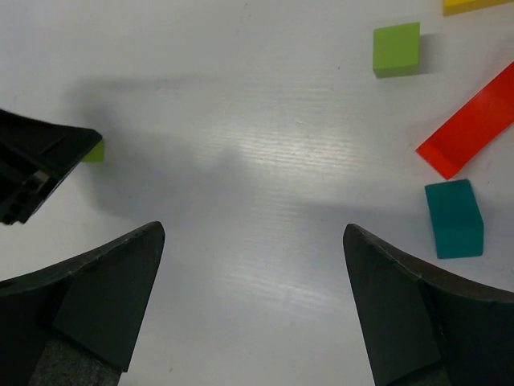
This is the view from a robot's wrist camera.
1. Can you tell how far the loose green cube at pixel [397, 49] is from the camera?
about 18.6 cm
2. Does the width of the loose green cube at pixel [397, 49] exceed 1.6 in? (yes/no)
no
